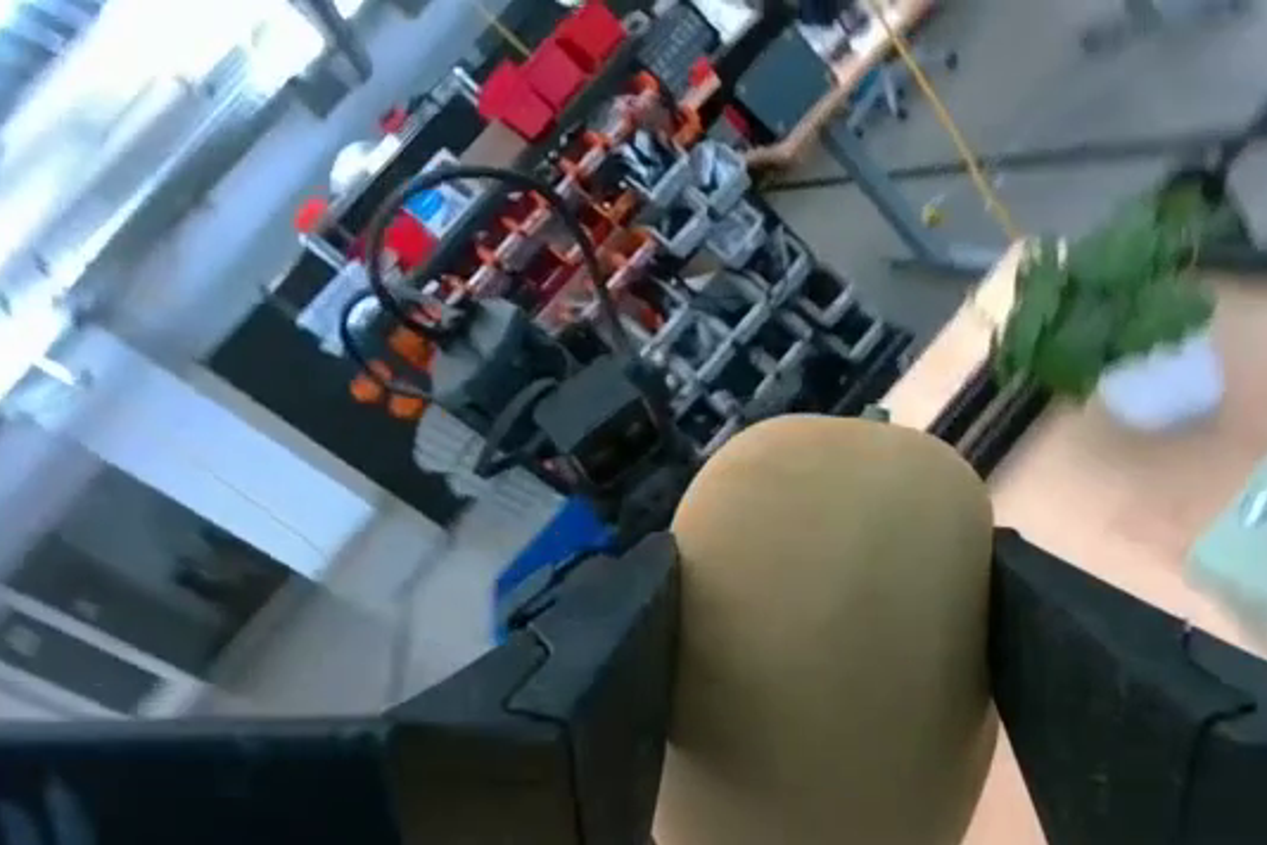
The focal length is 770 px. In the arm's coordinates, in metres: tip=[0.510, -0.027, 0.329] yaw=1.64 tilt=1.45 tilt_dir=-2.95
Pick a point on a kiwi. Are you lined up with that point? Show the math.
Kiwi: at (831, 604)
Spot straight below the gripper: (823, 564)
Gap right in the image ≈ 0.006 m
Gap up in the image ≈ -0.018 m
Image right, in the arm's axes = (cos(yaw), sin(yaw)) = (cos(1.64), sin(1.64)) = (-0.069, 0.998)
Image up, in the arm's axes = (-sin(yaw), cos(yaw)) = (-0.998, -0.069)
Move = gap right · image right + gap up · image up = 0.006 · (-0.069, 0.998) + (-0.018) · (-0.998, -0.069) = (0.018, 0.007) m
Goal = tip + move = (0.510, -0.027) + (0.018, 0.007) = (0.528, -0.020) m
Distance to move = √(0.018² + 0.007²) = 0.019 m
Lined up (within 0.02 m)? 0.019 < 0.02, so yes
